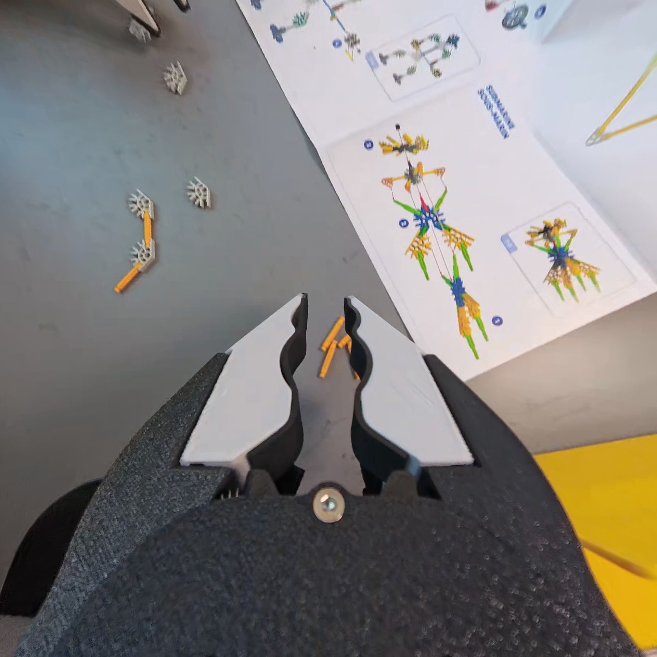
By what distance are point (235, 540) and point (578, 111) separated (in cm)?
29.1

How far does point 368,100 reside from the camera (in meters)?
0.200

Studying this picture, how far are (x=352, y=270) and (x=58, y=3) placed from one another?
0.972 feet

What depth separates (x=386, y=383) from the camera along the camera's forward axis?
0.277ft

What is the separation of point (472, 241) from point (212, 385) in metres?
0.188

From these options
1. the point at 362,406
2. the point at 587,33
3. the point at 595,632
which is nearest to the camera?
the point at 595,632

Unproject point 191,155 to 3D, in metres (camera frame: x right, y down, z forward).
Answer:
(-0.097, -0.123, 0.196)

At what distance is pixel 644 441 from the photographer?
0.552ft

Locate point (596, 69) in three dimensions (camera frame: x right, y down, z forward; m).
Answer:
(0.173, -0.167, 0.178)

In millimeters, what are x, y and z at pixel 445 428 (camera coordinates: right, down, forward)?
(30, 26, 71)

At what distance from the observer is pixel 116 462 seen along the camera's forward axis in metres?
0.063

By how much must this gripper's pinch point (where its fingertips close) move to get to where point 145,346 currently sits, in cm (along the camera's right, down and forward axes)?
(-12.2, 2.6, 3.2)

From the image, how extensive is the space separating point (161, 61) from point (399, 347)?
0.888 ft

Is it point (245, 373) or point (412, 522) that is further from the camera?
point (245, 373)

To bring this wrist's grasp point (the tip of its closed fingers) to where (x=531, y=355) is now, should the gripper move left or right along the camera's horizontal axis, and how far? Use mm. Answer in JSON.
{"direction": "right", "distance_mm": 134}

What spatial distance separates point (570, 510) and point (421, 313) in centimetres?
11.7

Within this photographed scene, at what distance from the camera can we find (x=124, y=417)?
0.180 m

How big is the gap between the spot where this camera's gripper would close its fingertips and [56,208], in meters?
0.205

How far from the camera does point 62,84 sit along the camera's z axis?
0.199 metres

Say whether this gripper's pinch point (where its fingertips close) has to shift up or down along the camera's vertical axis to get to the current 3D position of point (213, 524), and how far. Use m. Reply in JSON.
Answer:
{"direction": "down", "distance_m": 0.049}

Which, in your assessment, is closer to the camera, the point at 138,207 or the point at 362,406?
the point at 362,406

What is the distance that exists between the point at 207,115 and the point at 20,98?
0.440 feet

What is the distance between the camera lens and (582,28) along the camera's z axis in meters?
0.180

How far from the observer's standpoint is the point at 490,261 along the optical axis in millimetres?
187

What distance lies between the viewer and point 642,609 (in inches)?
6.61

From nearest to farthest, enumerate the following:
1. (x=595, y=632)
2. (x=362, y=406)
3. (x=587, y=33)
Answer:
1. (x=595, y=632)
2. (x=362, y=406)
3. (x=587, y=33)

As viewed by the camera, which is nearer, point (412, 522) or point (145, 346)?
point (412, 522)
